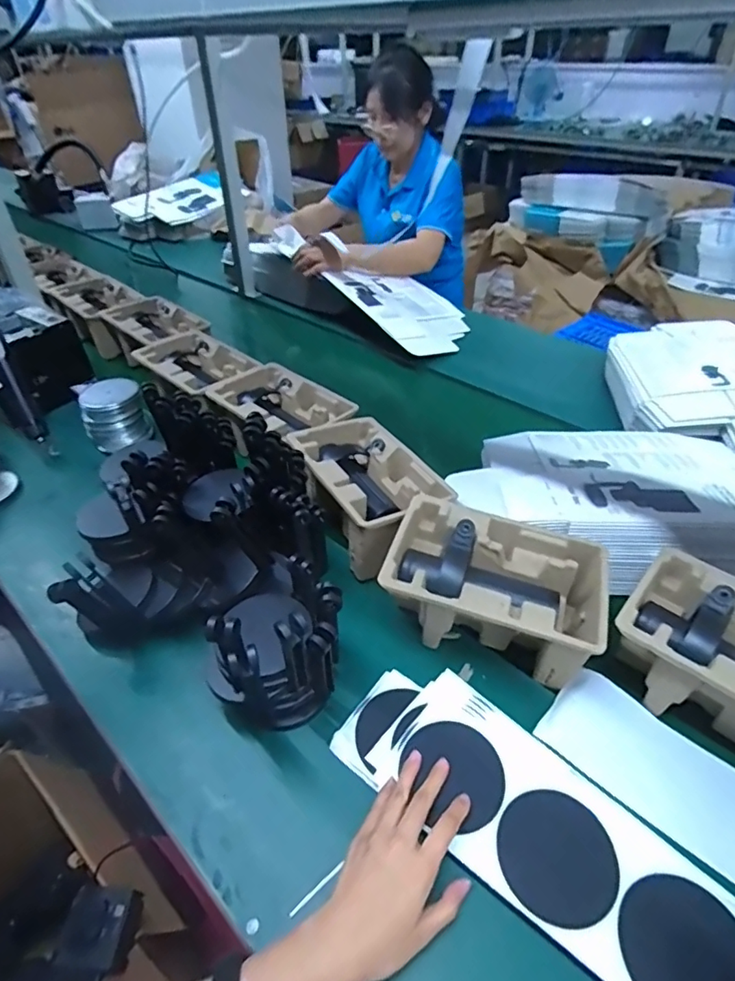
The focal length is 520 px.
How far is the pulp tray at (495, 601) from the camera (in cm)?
58.1
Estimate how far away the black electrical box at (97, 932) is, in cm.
62.7
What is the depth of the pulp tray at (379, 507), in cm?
71.6
